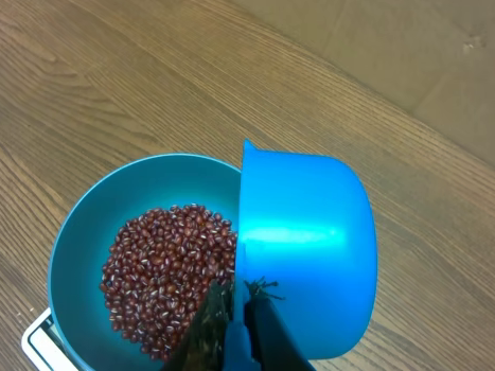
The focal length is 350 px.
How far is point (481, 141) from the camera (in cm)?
42.2
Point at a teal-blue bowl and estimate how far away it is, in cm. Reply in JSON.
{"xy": [170, 179], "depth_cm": 29.7}
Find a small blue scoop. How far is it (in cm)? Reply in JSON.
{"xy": [306, 240], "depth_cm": 10.5}
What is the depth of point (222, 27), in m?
0.50
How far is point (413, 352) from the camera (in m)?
0.32
